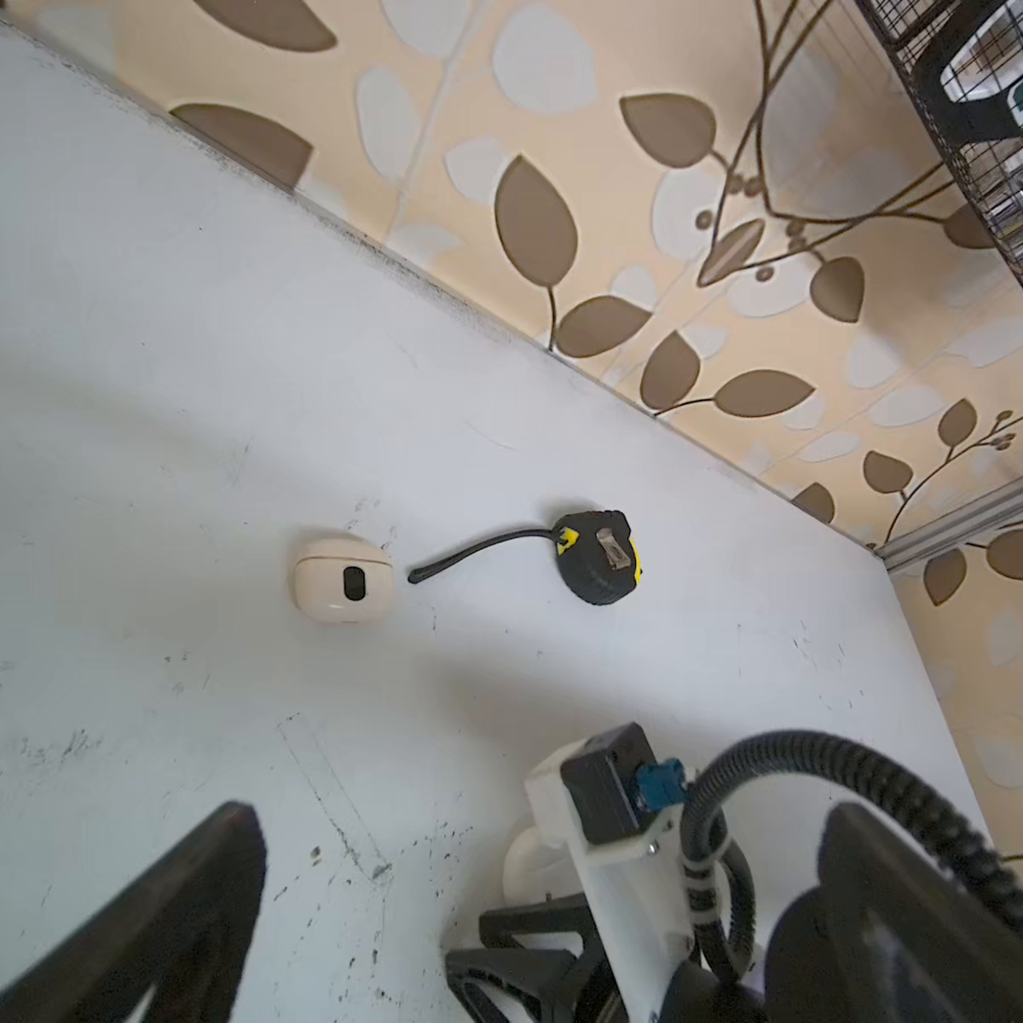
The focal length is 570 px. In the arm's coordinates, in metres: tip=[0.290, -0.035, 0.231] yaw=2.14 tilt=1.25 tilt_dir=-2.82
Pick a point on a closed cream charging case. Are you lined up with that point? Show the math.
Closed cream charging case: pixel (343, 582)
Where the gripper would land, going straight down: (216, 957)
Gap right in the picture ≈ 0.007 m
Gap up in the picture ≈ 0.152 m
Picture right, in the arm's axes = (cos(yaw), sin(yaw)) = (cos(2.14), sin(2.14)) = (-0.539, 0.842)
Picture up, in the arm's axes = (-sin(yaw), cos(yaw)) = (-0.842, -0.539)
Move = gap right * picture right + gap up * picture up = 0.007 * (-0.539, 0.842) + 0.152 * (-0.842, -0.539) = (-0.132, -0.076) m
New position = tip + move = (0.290, -0.035) + (-0.132, -0.076) = (0.158, -0.111) m
Length of the move = sqrt((-0.132)^2 + (-0.076)^2) = 0.152 m
Lined up (within 0.02 m)? 0.152 >= 0.02, so no
